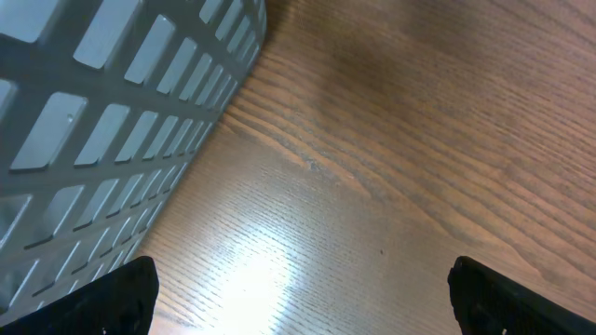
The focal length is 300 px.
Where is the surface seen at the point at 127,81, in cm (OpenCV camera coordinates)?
(-6.3, -3.1, 10.9)

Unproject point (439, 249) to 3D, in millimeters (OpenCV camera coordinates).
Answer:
(124, 73, 268)

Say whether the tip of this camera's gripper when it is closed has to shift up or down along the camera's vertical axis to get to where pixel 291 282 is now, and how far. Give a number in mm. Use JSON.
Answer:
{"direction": "down", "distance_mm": 73}

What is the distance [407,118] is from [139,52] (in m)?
0.222

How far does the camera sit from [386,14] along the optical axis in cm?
26.7

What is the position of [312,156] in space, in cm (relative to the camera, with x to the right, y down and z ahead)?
(1.1, -1.0, 27.6)

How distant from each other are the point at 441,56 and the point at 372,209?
0.148 metres

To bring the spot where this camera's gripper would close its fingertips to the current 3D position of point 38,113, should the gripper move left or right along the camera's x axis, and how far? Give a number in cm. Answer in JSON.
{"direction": "left", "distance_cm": 7.1}

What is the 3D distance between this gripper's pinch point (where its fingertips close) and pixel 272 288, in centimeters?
20.5

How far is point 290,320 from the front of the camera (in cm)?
28.3

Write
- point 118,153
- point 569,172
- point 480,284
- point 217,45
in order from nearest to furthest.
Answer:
point 480,284 < point 118,153 < point 217,45 < point 569,172

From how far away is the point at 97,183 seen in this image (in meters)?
0.130

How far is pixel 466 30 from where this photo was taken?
0.856ft

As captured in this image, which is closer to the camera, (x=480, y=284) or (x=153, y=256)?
(x=480, y=284)

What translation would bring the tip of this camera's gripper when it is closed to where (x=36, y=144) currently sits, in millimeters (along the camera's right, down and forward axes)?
(-76, -41, -8)

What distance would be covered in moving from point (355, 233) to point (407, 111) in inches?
4.67

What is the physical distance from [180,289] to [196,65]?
23.0 centimetres

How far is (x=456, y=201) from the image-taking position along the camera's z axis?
10.46 inches

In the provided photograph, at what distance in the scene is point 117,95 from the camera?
0.355 feet

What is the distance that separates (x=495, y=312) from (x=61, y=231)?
15.8cm

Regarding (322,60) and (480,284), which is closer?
(480,284)

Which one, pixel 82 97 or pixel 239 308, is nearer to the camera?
pixel 82 97

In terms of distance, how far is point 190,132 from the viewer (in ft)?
0.653

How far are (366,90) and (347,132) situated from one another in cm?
4.1

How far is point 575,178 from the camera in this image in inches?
10.08

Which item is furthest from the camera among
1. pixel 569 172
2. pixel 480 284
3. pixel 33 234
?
pixel 569 172

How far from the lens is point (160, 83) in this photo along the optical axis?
0.130m
